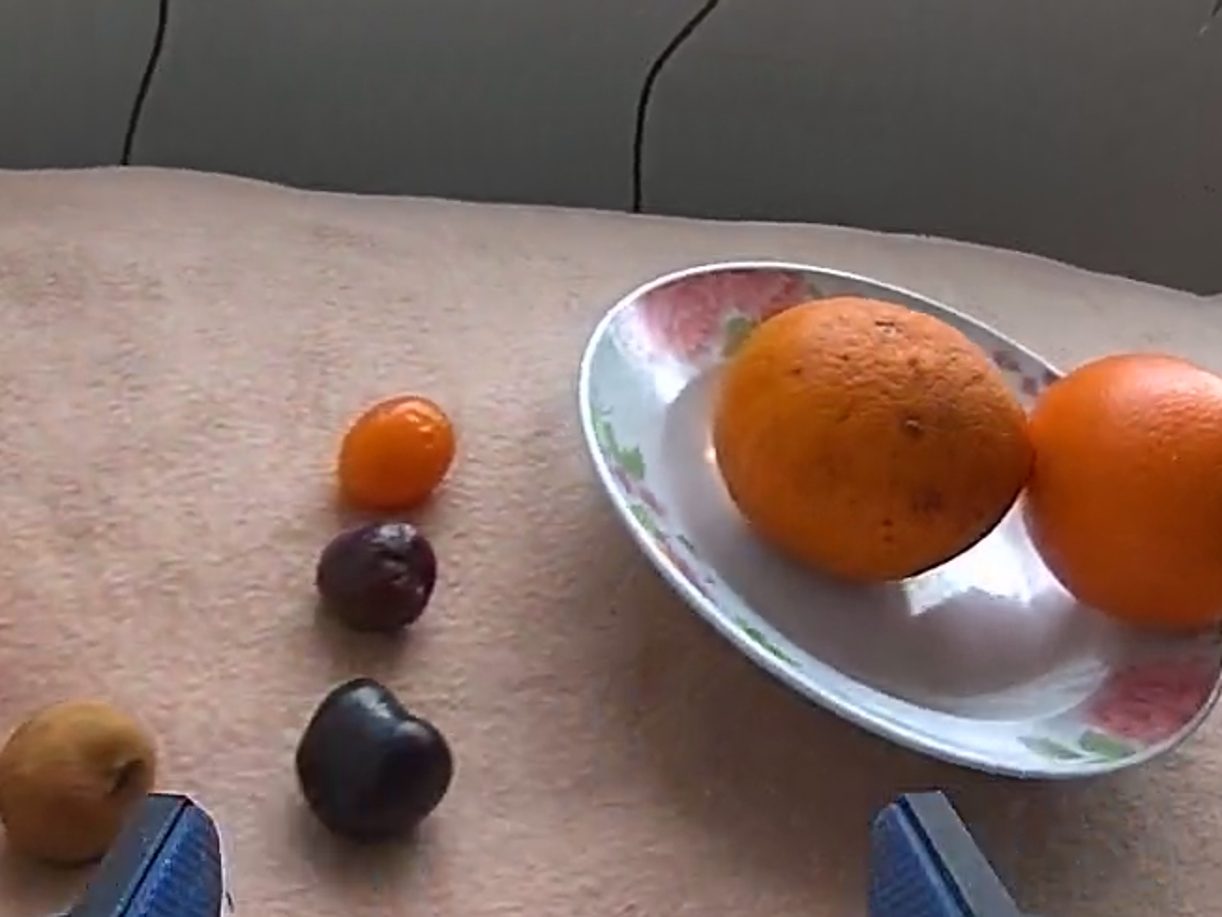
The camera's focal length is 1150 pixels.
**Question:** Hey, can you tell me if the smooth bright orange @ (872, 452) is narrower than 10cm? Reply YES or NO.
**Answer:** YES.

**Question:** How must the white floral plate @ (977, 664) translate in the camera frame (left/right, up/down, forward/back) to arrive where the smooth bright orange @ (872, 452) is? In centimetres, please.
**Answer:** Left: 3.3cm, then up: 4.8cm, then back: 2.0cm.

